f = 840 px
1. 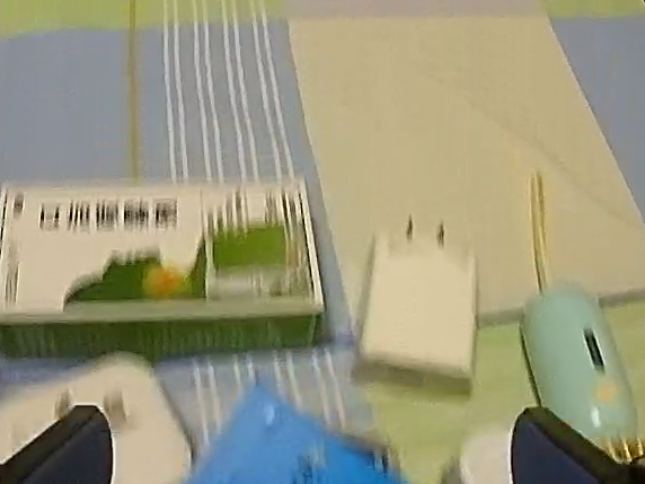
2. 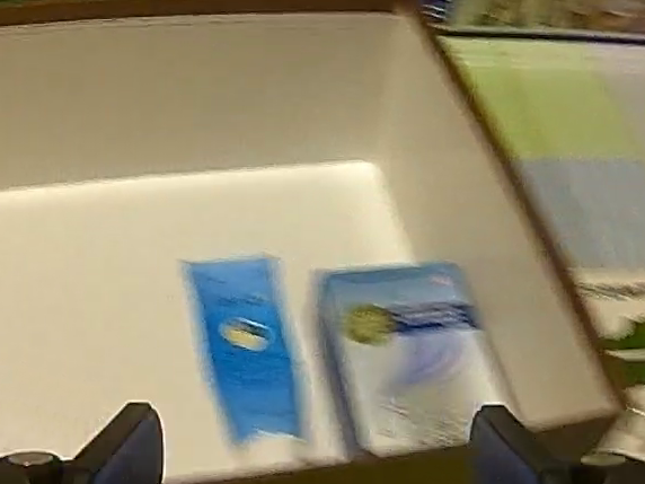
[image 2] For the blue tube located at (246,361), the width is 4 cm.
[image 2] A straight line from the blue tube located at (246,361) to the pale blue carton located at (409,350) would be 7 cm long.
